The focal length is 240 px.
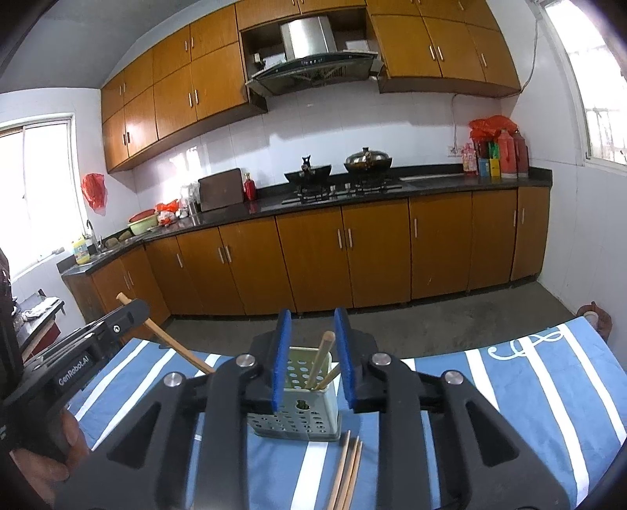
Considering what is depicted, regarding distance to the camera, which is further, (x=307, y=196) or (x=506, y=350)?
(x=307, y=196)

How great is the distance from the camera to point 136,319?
14.4 centimetres

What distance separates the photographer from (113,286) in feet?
4.000

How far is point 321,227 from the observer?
1346 millimetres

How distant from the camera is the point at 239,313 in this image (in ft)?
5.438

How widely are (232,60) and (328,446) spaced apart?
192.3cm

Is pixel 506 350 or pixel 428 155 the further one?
pixel 428 155

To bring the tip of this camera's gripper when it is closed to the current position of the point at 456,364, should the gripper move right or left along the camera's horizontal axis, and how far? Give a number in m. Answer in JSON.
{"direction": "right", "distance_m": 0.254}

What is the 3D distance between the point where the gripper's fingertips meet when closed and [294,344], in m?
1.348

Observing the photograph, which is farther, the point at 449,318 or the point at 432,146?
the point at 432,146

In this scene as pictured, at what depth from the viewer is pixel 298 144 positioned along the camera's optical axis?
171.1 cm

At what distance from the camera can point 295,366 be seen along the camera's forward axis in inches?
11.04

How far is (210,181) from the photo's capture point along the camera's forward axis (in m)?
1.839

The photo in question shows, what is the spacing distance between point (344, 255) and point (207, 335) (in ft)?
3.696

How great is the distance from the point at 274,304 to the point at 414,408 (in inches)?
62.46

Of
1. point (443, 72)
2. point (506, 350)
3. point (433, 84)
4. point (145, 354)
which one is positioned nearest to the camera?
point (506, 350)

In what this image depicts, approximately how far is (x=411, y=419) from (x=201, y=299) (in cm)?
185.0

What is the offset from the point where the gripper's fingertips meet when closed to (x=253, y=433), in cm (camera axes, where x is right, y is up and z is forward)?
(-9.1, -23.6, 15.8)

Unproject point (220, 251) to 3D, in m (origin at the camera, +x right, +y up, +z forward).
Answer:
(-0.597, 0.027, 1.479)

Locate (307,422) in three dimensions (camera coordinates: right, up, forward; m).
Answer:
(-0.006, -0.205, 0.246)

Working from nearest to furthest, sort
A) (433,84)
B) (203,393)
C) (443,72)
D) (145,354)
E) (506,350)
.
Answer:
(203,393) < (506,350) < (145,354) < (443,72) < (433,84)

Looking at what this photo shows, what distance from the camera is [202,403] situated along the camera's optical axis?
0.066 metres

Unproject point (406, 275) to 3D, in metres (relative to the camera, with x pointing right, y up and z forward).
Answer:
(0.580, -0.123, 1.397)

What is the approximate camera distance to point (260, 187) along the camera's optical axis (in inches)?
73.54

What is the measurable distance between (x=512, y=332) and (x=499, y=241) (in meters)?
0.582

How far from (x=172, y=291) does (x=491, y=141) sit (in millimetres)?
2773

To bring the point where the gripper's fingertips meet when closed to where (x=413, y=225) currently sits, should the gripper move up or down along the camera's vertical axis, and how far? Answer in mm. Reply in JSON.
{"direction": "up", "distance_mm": 206}
